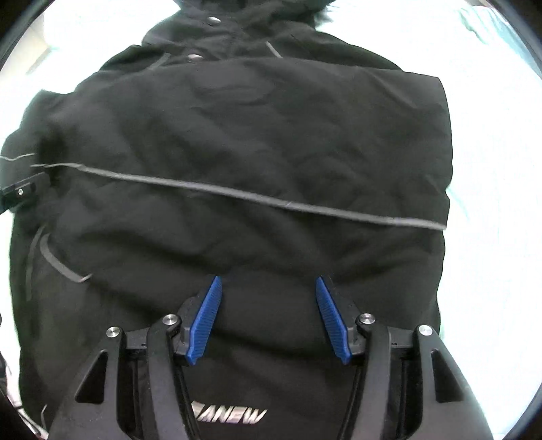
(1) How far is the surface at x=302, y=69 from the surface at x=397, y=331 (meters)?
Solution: 0.186
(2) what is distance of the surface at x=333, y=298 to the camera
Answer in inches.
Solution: 3.5
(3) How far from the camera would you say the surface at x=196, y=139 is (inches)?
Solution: 4.9
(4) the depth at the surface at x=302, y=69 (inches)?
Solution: 5.2
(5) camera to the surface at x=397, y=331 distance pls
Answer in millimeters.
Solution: 67
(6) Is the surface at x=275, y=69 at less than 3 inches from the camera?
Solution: No.
